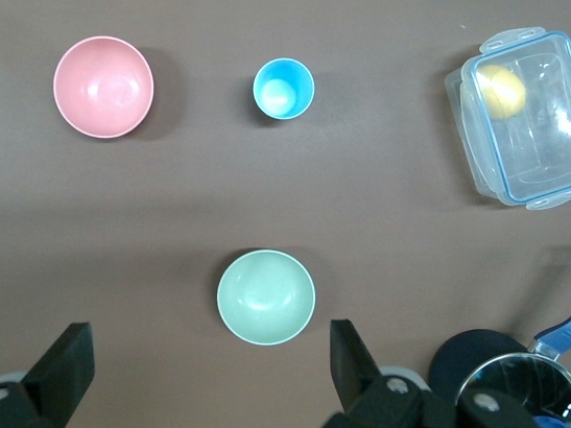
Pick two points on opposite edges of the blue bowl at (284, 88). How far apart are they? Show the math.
True size ≈ 8.4 cm
Opposite edges: (283, 58), (283, 119)
Size in pixels = 119 − 58 = 61 px
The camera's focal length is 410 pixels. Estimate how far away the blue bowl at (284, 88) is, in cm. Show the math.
Distance from the camera = focal length × true size / size in pixels = 410 × 8.4 / 61 = 56.5 cm
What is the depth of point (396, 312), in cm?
60.6
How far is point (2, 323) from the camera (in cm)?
61.5
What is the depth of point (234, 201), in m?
0.598
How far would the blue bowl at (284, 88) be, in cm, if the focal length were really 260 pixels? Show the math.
Distance from the camera = focal length × true size / size in pixels = 260 × 8.4 / 61 = 35.8 cm
